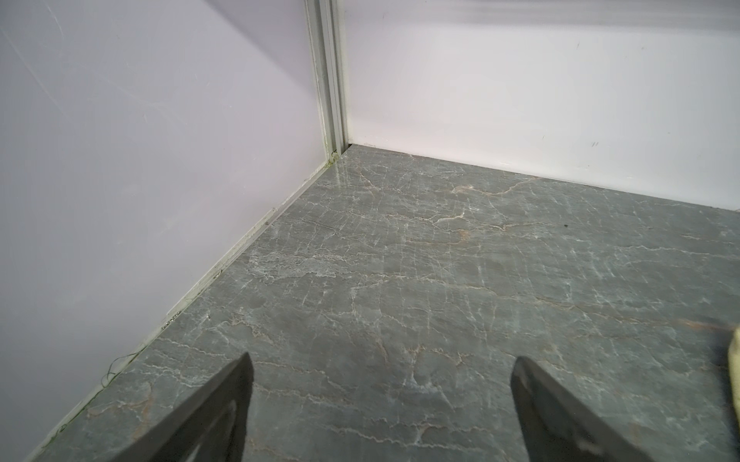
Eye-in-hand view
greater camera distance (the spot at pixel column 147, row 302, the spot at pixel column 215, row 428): the spot at pixel column 147, row 302
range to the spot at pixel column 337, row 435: 6.5 inches
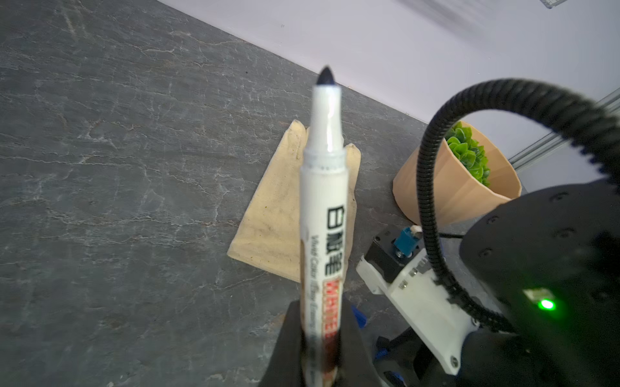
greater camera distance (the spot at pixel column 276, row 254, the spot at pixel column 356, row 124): the spot at pixel column 356, row 124
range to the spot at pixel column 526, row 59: 19.4 inches
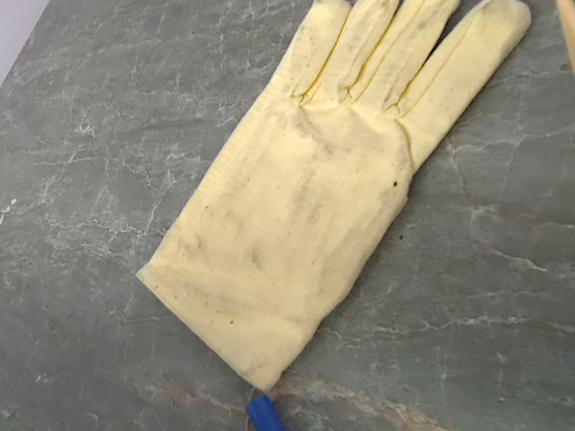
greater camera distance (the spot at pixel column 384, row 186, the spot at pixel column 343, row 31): the spot at pixel column 343, row 31
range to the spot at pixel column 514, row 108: 12.1 inches
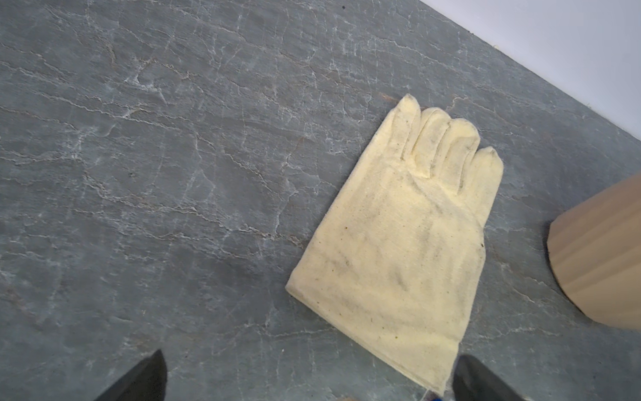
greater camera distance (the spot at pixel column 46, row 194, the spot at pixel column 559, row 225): the spot at pixel column 559, row 225
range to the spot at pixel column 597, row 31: 16.1 inches
